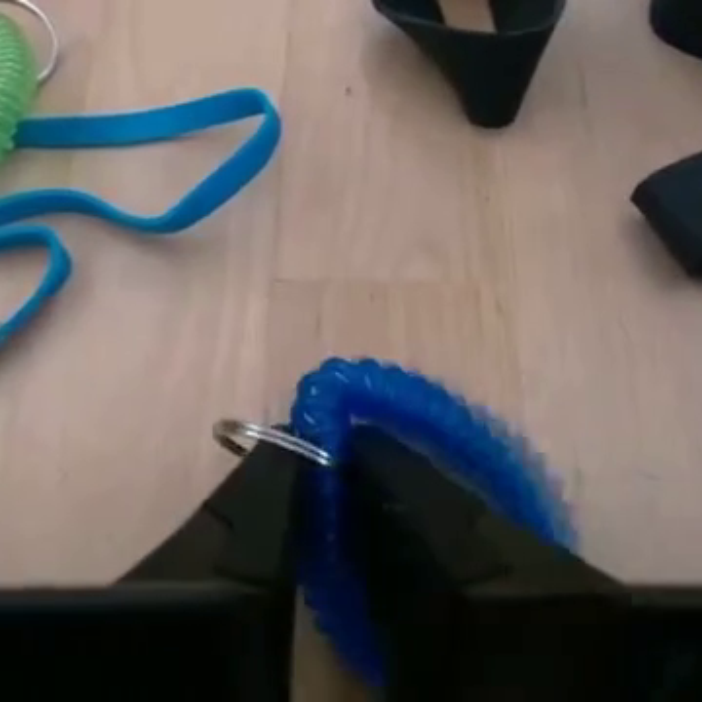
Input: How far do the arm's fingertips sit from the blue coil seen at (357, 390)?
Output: ~1.3 centimetres.
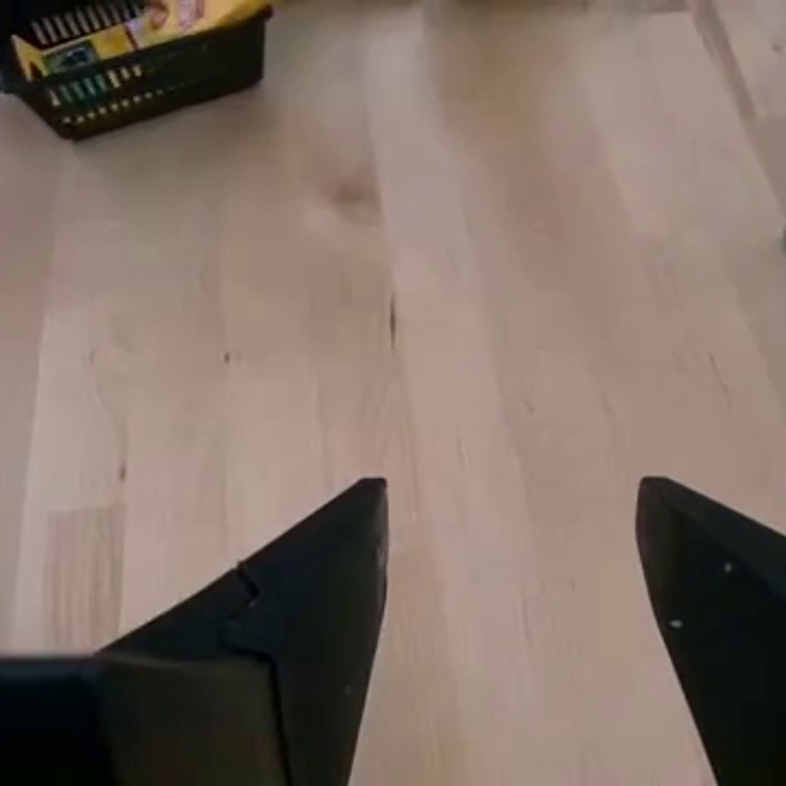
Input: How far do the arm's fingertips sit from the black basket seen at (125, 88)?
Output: ~41.5 centimetres.
